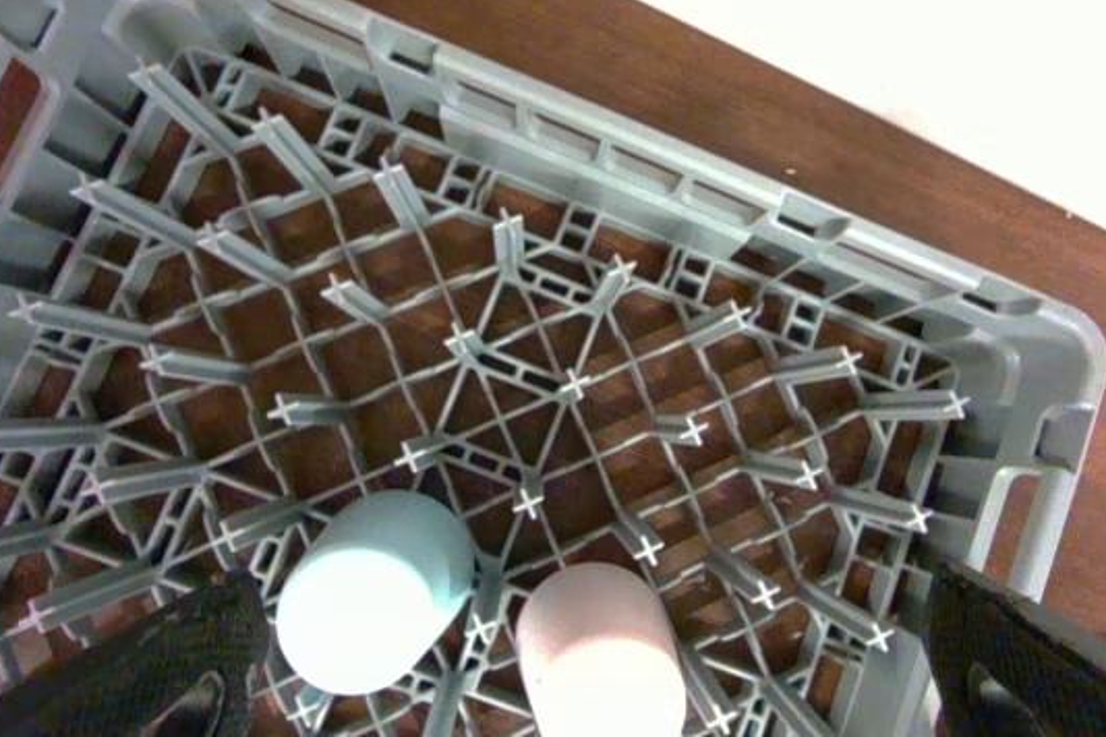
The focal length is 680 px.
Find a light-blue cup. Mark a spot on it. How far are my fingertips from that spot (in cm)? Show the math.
Where the fingertips would meet: pixel (593, 604), depth ≈ 9.5 cm
Light-blue cup: pixel (380, 582), depth ≈ 25.0 cm
Ahead = object depth - fingertip depth = 25.0 - 9.5 = 15.5 cm
Right of the fingertips ≈ -8.1 cm
Down from the fingertips ≈ 4.7 cm
Distance = √(ahead² + right² + down²) = √(15.5² + (-8.1)² + 4.7²) = 18.1 cm
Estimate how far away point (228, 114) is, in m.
0.348
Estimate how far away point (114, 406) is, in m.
0.339
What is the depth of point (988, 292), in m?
0.303
